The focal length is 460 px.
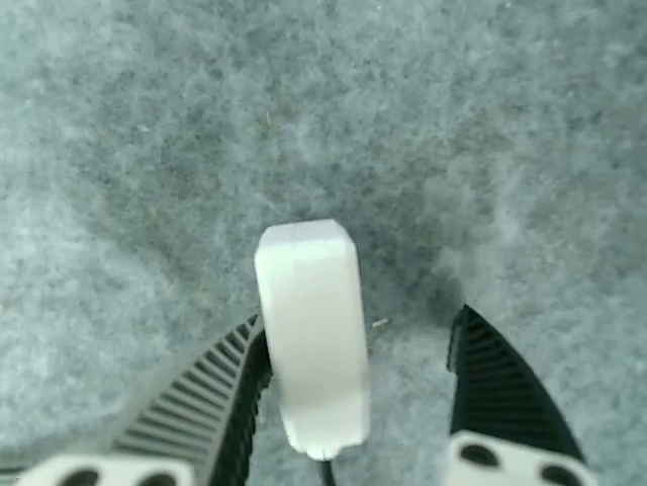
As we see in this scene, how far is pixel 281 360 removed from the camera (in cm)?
9.9

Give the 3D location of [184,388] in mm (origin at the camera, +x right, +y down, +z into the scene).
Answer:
(-27, 29, 92)

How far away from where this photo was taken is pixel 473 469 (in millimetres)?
71

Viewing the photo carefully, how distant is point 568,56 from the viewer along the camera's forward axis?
113mm

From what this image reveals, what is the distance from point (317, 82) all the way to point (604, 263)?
8.9 cm

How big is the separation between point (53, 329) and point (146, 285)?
0.029m

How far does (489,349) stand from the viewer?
103 millimetres

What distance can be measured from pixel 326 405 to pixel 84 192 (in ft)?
0.269

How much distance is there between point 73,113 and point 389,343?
0.103 metres

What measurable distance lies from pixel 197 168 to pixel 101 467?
0.072m

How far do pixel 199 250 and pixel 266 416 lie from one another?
51 mm

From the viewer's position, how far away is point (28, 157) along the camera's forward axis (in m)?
0.119

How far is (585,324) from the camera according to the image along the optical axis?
12.4 centimetres

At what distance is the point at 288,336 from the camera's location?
0.098 metres

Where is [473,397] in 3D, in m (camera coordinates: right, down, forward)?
(0.029, 0.030, 0.088)

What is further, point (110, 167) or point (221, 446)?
point (110, 167)

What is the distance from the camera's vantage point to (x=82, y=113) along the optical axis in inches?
4.60

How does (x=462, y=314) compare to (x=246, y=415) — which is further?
(x=462, y=314)

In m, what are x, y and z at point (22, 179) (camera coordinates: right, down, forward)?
(-0.078, -0.017, 0.120)

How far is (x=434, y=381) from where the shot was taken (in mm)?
128
